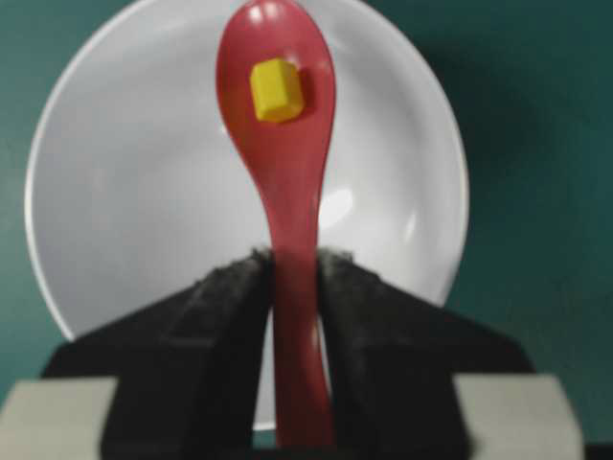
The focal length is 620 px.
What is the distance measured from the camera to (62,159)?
0.226 meters

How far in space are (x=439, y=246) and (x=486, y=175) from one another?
68 mm

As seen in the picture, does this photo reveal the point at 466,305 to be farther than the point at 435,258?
Yes

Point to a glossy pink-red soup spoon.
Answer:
[283, 172]

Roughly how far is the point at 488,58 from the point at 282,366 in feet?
0.543

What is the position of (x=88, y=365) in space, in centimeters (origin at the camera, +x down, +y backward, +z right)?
(1.7, -8.1, -2.8)

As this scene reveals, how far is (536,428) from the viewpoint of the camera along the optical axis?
0.070 metres

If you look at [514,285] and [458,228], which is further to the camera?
[514,285]

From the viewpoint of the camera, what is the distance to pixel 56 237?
224mm

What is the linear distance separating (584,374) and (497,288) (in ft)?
0.156

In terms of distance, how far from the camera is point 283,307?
0.161m

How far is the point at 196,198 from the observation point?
0.855ft

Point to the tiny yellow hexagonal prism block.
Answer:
[276, 91]

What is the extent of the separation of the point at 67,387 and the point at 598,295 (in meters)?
0.225

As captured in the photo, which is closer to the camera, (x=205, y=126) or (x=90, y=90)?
(x=90, y=90)

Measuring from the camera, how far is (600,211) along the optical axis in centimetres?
24.8

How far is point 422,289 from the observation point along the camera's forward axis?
0.670ft

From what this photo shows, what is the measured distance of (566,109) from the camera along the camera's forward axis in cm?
25.0

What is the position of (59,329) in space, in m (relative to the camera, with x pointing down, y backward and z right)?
(0.042, -0.289, -0.113)
